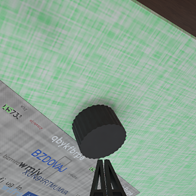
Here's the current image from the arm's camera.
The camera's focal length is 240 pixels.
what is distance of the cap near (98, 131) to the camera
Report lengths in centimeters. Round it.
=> 22 cm
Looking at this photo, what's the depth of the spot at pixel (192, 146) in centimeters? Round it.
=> 36 cm
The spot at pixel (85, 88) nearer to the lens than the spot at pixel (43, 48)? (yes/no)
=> No
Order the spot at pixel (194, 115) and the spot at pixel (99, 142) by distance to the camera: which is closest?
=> The spot at pixel (99, 142)
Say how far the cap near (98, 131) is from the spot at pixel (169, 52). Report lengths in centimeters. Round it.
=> 10 cm
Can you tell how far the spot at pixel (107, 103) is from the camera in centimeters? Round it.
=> 25 cm
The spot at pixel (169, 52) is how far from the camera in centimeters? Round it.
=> 23 cm
